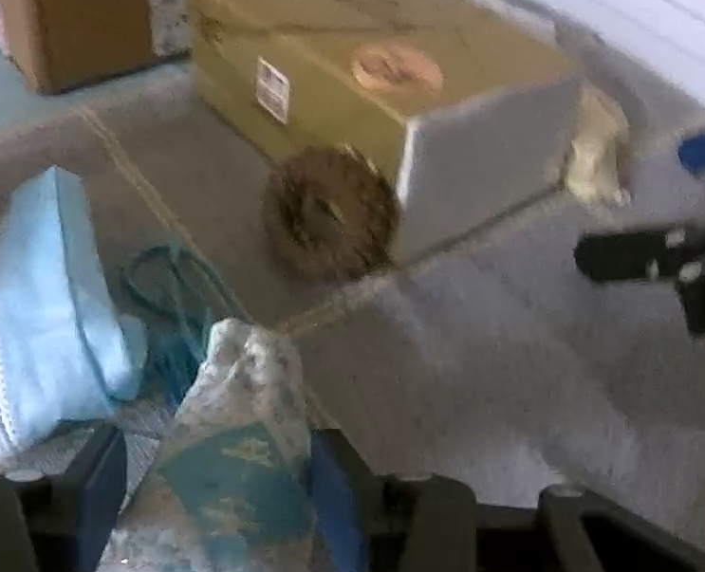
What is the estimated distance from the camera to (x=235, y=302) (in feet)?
0.733

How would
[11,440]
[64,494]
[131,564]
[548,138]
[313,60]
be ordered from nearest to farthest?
[64,494] < [131,564] < [11,440] < [313,60] < [548,138]

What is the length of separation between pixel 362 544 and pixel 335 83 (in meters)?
0.157

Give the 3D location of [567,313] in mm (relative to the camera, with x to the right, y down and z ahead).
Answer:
(75, 9, 236)

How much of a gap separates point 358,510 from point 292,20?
186 mm

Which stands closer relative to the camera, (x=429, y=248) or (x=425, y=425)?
(x=425, y=425)

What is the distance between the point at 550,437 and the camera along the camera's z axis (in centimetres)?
20.0

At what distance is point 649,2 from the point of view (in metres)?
0.388

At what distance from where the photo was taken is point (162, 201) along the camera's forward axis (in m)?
0.255

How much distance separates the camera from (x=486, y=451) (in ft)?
0.639

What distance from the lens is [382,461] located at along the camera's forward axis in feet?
0.620

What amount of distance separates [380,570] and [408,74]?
6.32 inches

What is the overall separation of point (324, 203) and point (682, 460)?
14.0 cm

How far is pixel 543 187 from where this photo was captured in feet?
0.908

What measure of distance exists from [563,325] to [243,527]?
144 millimetres

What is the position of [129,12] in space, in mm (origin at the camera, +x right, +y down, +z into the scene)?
(-97, -124, 292)

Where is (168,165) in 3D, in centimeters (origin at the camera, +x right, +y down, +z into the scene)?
(-7.2, -4.8, 27.0)

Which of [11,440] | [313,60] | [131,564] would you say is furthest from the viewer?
[313,60]

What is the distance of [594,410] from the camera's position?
0.208 metres

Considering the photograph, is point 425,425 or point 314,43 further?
point 314,43

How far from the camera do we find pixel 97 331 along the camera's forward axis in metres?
0.169

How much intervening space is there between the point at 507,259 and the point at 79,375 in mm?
154

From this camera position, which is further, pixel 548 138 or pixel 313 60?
pixel 548 138
